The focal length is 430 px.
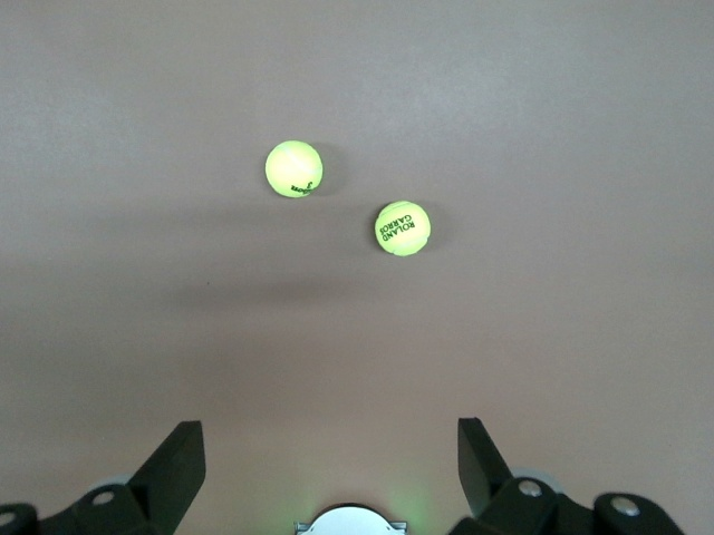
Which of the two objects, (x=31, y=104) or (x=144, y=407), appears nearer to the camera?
(x=31, y=104)

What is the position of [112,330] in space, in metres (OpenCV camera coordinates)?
(-0.359, 0.089, 0.621)

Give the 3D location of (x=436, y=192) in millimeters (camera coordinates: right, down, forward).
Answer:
(100, -100, 560)

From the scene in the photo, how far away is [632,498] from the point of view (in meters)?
0.096

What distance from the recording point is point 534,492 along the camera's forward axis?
0.102 m

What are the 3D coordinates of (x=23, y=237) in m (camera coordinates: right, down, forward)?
(-0.459, -0.043, 0.584)

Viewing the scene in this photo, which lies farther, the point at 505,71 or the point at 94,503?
the point at 505,71

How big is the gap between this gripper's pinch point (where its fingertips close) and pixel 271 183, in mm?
403

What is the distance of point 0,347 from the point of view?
630 millimetres

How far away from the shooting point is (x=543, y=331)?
0.612m

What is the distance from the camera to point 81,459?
68.6 centimetres

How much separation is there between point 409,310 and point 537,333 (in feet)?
0.609

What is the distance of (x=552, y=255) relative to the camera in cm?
58.1

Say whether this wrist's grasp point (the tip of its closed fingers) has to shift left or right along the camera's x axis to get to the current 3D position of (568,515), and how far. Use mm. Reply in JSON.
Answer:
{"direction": "right", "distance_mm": 60}

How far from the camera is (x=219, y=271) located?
0.594 metres

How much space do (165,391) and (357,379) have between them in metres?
0.291

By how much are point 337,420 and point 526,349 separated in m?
0.300

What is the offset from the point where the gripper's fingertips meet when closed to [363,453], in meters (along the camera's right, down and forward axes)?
(0.016, 0.229, 0.511)

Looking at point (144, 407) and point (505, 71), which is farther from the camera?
point (144, 407)

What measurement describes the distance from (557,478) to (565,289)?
0.321 metres

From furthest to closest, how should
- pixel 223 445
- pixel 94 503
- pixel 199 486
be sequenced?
pixel 223 445 → pixel 199 486 → pixel 94 503

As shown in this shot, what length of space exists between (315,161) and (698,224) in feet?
1.666

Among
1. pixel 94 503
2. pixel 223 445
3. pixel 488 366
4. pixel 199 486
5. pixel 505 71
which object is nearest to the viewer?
pixel 94 503

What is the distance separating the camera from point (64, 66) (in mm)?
523

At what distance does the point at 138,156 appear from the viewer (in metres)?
0.553

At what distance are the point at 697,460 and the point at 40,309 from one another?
39.89 inches

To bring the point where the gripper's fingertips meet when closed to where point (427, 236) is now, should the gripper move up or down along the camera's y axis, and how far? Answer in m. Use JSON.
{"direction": "up", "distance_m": 0.100}
